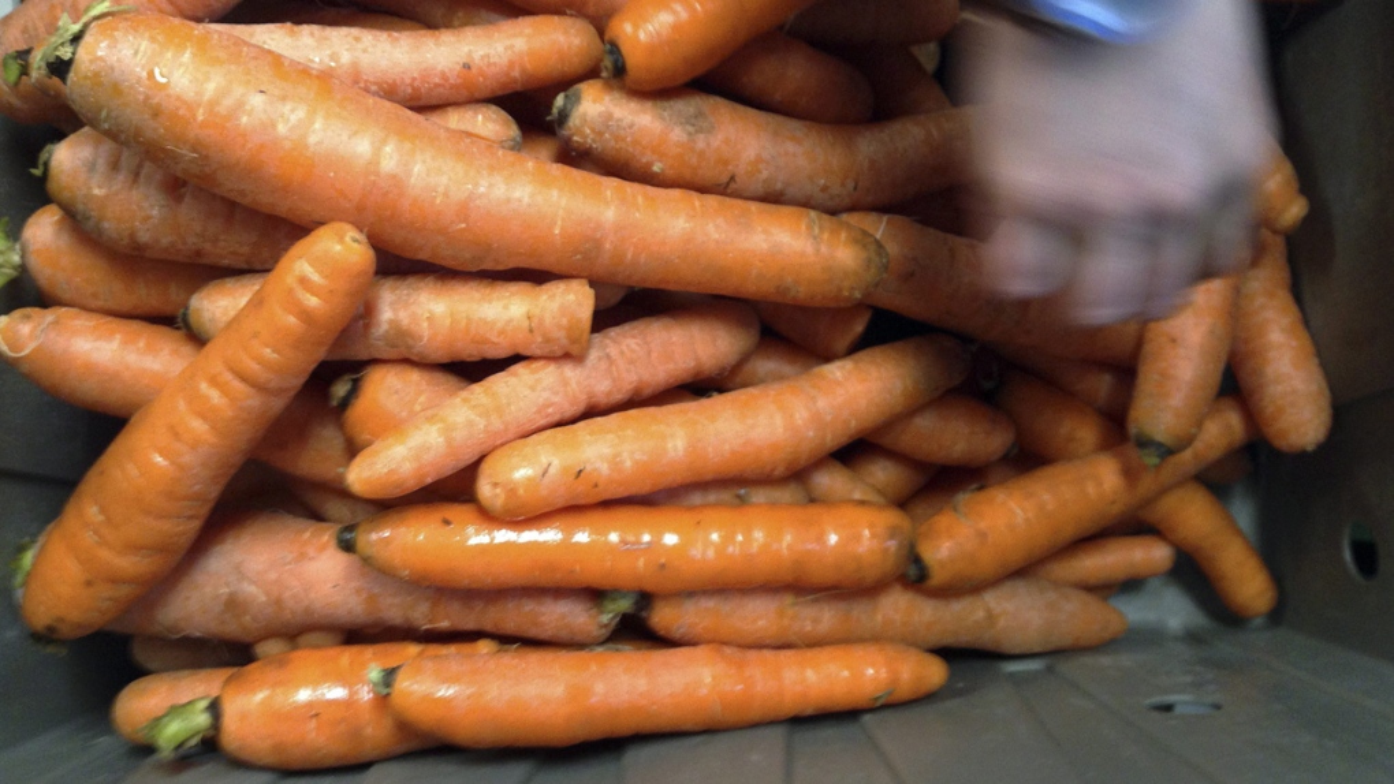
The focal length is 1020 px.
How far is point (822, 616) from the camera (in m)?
0.36
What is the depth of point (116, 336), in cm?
33.0
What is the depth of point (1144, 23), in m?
0.23
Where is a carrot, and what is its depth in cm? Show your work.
Pixel: (433, 174)
Edge pixels: (71, 77), (858, 292)
Size in pixels = √((858 − 71)² + (292 − 77)²) = 816 px
True size ≈ 24.5 cm
Depth = focal length × true size / size in pixels = 1020 × 24.5 / 816 = 30.6 cm
